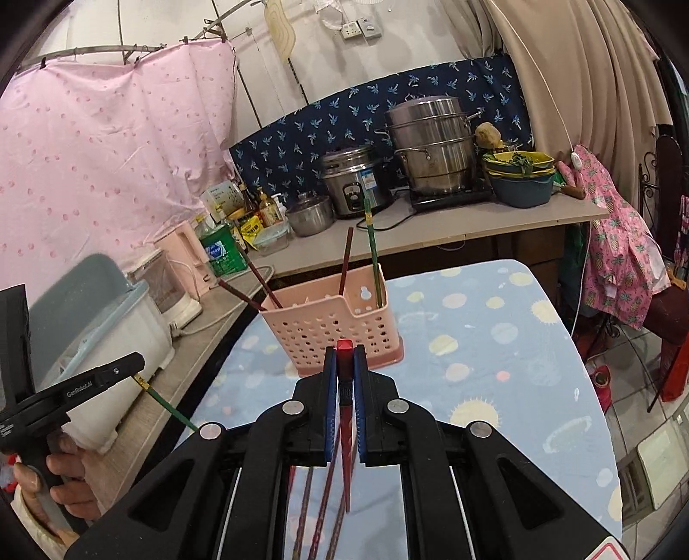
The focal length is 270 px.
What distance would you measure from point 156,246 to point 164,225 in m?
0.18

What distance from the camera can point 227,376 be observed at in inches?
20.03

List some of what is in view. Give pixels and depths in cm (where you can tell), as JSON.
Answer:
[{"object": "pink perforated plastic holder", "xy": [332, 330], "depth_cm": 37.5}, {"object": "red chopstick", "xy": [345, 414]}]

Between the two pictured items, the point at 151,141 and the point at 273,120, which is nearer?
the point at 151,141

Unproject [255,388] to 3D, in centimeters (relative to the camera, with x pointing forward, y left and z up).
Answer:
(45.5, 16.9, -18.4)

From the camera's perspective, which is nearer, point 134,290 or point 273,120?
point 134,290

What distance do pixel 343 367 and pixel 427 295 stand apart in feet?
1.43

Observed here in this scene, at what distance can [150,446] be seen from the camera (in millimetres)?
315

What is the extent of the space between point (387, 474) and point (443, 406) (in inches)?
4.49

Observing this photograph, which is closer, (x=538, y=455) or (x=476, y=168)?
(x=538, y=455)

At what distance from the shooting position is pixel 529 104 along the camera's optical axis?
2.198ft

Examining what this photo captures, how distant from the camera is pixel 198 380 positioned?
1.625 feet

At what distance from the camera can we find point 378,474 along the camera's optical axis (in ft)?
0.85

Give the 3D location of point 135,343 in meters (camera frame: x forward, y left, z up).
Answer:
(0.413, 0.430, -0.109)

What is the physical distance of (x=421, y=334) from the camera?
0.43 metres

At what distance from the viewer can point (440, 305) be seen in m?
0.48

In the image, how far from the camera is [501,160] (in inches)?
26.69

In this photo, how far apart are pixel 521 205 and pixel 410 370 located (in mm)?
622
